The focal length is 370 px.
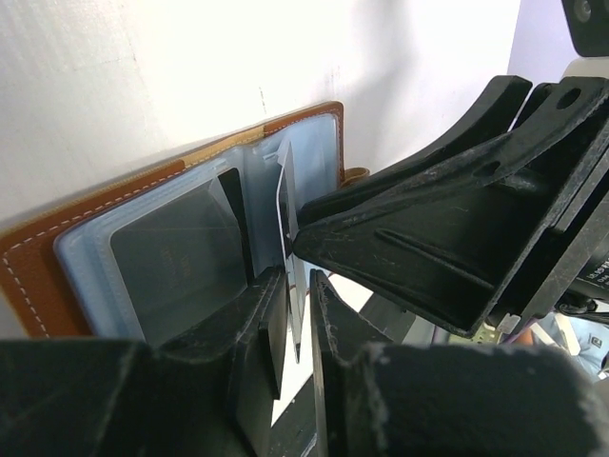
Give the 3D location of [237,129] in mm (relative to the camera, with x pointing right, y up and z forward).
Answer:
(-27, 39, 141)

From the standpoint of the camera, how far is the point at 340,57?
0.18 m

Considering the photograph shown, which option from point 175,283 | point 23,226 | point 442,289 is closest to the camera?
point 23,226

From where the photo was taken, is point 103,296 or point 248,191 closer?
point 103,296

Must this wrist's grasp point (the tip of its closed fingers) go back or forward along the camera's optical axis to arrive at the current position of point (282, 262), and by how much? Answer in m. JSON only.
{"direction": "forward", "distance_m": 0.026}

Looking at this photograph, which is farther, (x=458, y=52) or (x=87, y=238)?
(x=458, y=52)

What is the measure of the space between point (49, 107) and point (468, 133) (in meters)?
0.16

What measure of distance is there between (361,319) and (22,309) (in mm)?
86

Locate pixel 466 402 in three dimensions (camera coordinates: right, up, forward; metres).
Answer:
(0.013, -0.014, 0.030)

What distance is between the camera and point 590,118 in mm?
123

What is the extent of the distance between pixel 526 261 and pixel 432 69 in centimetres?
19.3

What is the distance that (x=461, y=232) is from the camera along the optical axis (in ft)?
0.48

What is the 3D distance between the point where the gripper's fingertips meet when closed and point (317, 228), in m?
0.02

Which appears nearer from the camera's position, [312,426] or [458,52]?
[312,426]

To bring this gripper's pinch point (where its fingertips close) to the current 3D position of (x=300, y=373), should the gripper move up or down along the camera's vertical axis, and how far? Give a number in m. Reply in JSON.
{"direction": "down", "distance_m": 0.076}

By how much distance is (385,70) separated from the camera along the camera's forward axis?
0.739 feet

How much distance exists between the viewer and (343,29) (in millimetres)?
179

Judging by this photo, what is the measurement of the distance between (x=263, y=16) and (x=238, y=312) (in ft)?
0.35

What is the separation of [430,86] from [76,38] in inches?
10.40

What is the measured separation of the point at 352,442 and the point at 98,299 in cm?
9.7

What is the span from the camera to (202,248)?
0.14 metres

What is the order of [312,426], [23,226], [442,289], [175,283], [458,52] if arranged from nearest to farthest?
[23,226] → [175,283] → [442,289] → [312,426] → [458,52]

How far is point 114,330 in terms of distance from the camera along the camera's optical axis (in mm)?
115

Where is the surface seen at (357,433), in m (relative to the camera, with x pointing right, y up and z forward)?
(0.004, -0.017, 0.032)

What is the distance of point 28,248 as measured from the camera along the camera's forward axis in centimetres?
9.1

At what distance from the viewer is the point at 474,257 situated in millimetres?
146

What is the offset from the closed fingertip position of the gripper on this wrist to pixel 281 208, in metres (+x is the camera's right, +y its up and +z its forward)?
(-0.007, 0.026, 0.007)
